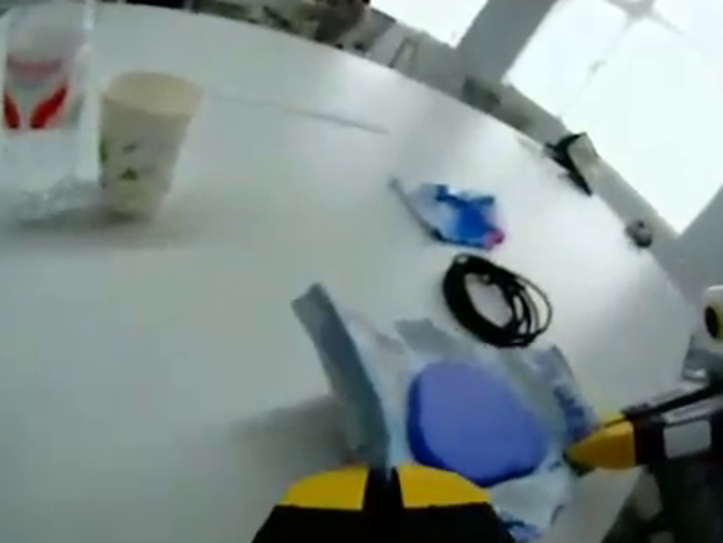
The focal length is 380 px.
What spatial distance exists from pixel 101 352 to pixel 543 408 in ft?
0.846

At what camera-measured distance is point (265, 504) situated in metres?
0.141

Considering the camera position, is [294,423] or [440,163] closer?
[294,423]

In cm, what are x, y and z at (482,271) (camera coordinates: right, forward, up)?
(11.7, 36.0, 0.1)

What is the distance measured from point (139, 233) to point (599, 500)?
388 millimetres

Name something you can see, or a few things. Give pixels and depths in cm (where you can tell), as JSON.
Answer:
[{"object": "paper cup", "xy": [146, 138], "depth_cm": 18.1}, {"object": "clear plastic packet", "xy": [365, 367]}, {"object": "white table", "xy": [65, 390], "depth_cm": 13.0}, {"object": "clear water bottle", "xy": [47, 65]}]

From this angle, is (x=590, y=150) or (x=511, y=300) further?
(x=590, y=150)

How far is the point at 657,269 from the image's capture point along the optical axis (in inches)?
44.75

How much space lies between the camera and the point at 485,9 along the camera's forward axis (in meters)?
2.664

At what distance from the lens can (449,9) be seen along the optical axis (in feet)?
9.787

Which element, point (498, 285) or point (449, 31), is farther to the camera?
point (449, 31)

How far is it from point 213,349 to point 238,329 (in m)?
0.021

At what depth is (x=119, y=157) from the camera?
7.31 inches

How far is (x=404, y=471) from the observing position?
0.310 ft

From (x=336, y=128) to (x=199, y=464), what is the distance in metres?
0.441

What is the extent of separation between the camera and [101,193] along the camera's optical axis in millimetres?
212

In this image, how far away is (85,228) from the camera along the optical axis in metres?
0.195

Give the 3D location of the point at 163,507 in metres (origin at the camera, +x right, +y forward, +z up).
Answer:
(-0.083, 0.119, -0.094)
